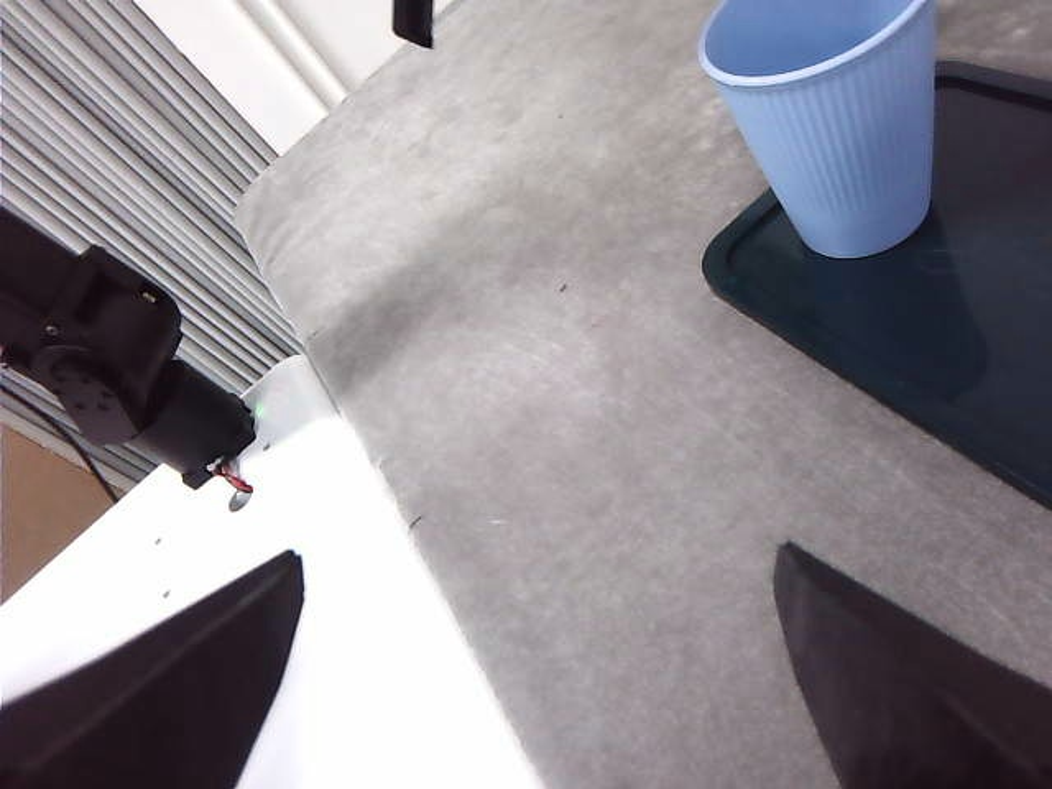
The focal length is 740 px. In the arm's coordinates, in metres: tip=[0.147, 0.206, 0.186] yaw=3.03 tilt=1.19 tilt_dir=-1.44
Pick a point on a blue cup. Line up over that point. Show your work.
Blue cup: at (827, 81)
Going straight down, the gripper lands: below the picture
Offset right in the picture ≈ 0.083 m
Offset up in the picture ≈ 0.186 m
Picture right, in the arm's axes = (cos(yaw), sin(yaw)) = (cos(3.03), sin(3.03)) = (-0.994, 0.111)
Picture up, in the arm's axes = (-sin(yaw), cos(yaw)) = (-0.111, -0.994)
Move = offset right × picture right + offset up × picture up = 0.083 × (-0.994, 0.111) + 0.186 × (-0.111, -0.994) = (-0.103, -0.176) m
New position = tip + move = (0.147, 0.206) + (-0.103, -0.176) = (0.044, 0.030) m
Distance to move = √((-0.103)² + (-0.176)²) = 0.204 m
Already lined up (within 0.02 m)? 0.204 ≥ 0.02, so no
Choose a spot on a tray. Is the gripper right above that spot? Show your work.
Tray: at (937, 324)
Going straight down, the gripper lands: below the picture
Offset right in the picture ≈ 0.092 m
Offset up in the picture ≈ 0.159 m
Picture right, in the arm's axes = (cos(yaw), sin(yaw)) = (cos(3.03), sin(3.03)) = (-0.994, 0.111)
Picture up, in the arm's axes = (-sin(yaw), cos(yaw)) = (-0.111, -0.994)
Move = offset right × picture right + offset up × picture up = 0.092 × (-0.994, 0.111) + 0.159 × (-0.111, -0.994) = (-0.109, -0.148) m
New position = tip + move = (0.147, 0.206) + (-0.109, -0.148) = (0.038, 0.058) m
Distance to move = √((-0.109)² + (-0.148)²) = 0.184 m
Lined up (within 0.02 m)? 0.184 ≥ 0.02, so no
